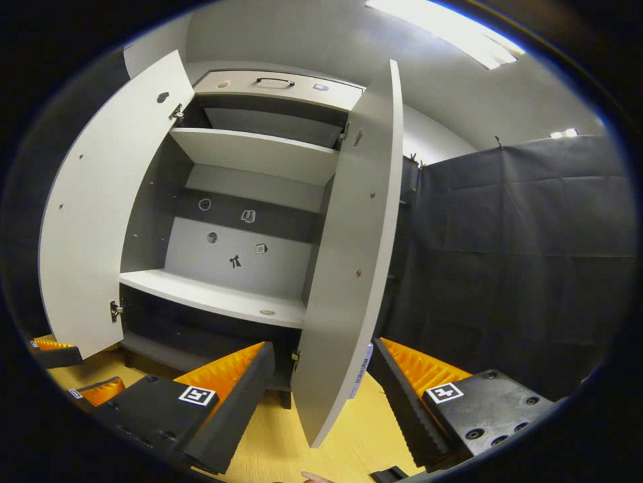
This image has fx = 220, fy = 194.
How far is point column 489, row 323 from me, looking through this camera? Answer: 0.68 m.
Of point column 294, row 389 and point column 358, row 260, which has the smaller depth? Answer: Point column 358, row 260.
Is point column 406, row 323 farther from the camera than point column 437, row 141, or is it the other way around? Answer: Point column 437, row 141.
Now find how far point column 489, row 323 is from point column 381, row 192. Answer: 0.96 m.
